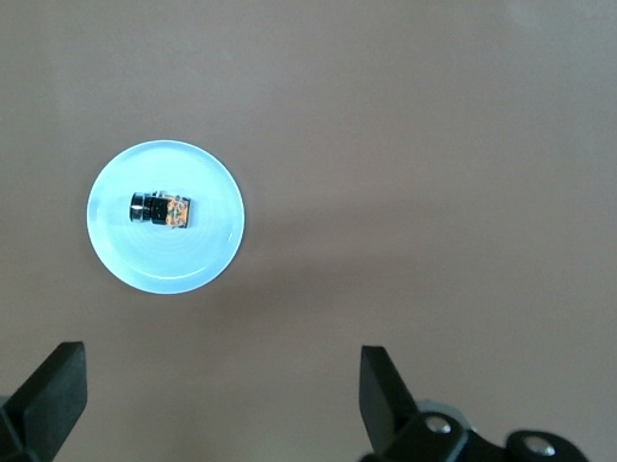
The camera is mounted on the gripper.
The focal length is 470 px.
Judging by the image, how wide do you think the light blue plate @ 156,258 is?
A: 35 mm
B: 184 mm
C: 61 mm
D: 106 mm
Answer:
B: 184 mm
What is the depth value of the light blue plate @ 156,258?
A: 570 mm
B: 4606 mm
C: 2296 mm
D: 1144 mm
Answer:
A: 570 mm
